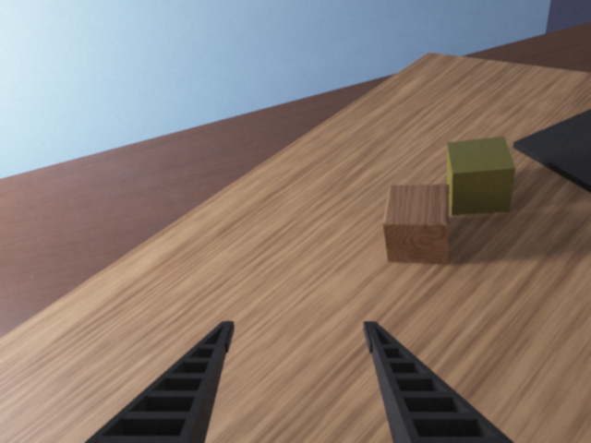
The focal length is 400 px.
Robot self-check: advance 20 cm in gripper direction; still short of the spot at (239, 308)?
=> No
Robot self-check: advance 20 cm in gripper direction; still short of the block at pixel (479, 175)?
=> No
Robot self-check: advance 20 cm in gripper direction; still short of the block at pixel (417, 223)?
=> No
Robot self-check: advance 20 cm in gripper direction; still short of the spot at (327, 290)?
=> No
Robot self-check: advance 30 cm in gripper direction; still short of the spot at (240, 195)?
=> No
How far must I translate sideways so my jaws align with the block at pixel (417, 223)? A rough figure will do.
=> Close to 7 cm right.
